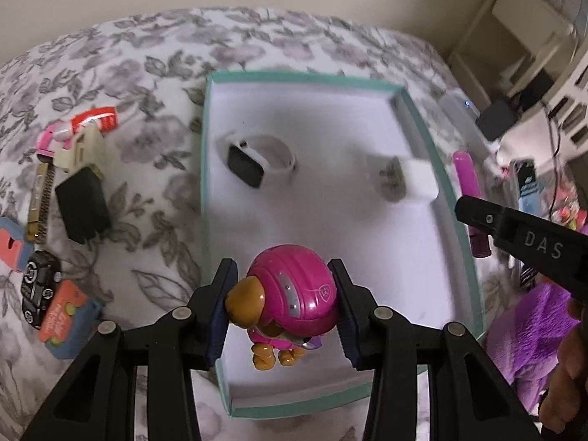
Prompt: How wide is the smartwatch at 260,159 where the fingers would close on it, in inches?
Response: Roughly 2.3 in

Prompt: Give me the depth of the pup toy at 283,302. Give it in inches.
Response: Roughly 3.3 in

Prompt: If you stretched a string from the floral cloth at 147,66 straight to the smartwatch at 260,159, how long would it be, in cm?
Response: Roughly 22.6 cm

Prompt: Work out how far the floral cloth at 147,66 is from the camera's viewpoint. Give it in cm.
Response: Roughly 26.6 cm

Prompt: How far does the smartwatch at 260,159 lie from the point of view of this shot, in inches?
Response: Roughly 7.4 in

